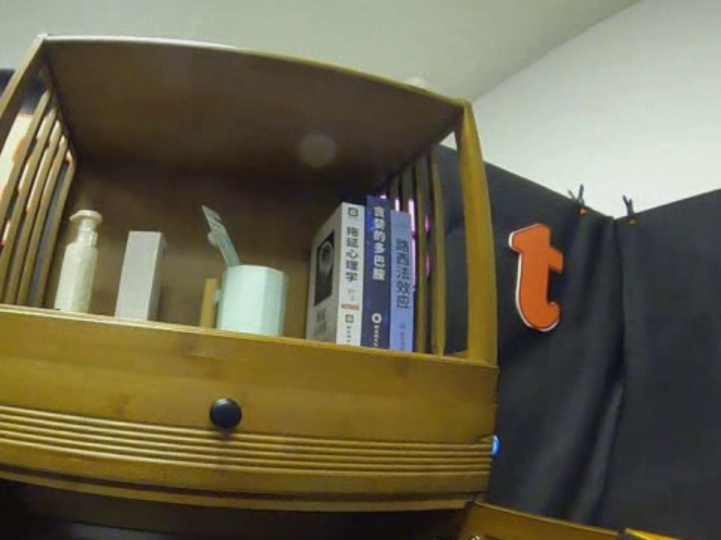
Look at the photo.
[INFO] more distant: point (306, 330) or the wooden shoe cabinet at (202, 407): point (306, 330)
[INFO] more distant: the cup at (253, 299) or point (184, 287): point (184, 287)
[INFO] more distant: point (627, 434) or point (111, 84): point (627, 434)
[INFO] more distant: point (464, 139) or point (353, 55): point (353, 55)
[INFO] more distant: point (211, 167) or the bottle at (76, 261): point (211, 167)
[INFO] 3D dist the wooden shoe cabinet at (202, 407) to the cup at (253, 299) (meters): 0.20
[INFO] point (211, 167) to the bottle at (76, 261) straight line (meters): 0.31
